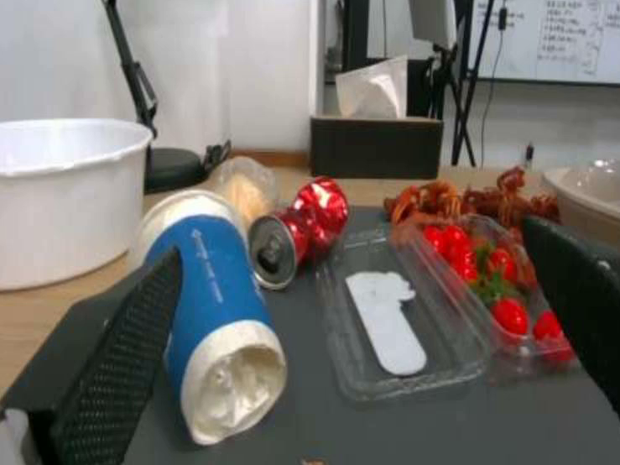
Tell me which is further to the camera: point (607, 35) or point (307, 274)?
point (607, 35)

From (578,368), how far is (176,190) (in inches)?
21.58

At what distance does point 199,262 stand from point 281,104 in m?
0.538

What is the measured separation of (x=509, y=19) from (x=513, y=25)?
3.7cm

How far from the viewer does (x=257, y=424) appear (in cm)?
24.5

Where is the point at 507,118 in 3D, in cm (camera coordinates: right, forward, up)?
(130.3, 266.9, 56.6)

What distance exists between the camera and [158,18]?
0.772m

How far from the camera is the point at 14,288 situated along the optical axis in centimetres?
37.3

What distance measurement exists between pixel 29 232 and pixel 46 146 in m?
0.195

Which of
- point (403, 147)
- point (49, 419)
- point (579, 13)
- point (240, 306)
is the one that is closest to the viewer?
point (49, 419)

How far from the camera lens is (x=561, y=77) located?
95.11 inches

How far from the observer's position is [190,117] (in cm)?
81.8

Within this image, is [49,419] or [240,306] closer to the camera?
[49,419]

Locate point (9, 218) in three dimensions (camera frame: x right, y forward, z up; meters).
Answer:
(-0.256, 0.346, 0.009)

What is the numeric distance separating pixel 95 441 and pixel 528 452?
0.233 meters

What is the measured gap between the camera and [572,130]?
268.2cm

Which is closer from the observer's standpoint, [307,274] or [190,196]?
[190,196]

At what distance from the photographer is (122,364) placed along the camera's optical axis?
8.3cm

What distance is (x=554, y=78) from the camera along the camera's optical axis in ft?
7.929

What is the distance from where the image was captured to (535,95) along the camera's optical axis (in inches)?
103.11

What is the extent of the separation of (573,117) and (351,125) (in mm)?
2624

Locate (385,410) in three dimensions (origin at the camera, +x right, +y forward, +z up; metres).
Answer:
(0.046, 0.256, -0.082)

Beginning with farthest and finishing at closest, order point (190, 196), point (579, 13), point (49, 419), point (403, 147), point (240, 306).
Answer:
point (579, 13)
point (403, 147)
point (190, 196)
point (240, 306)
point (49, 419)
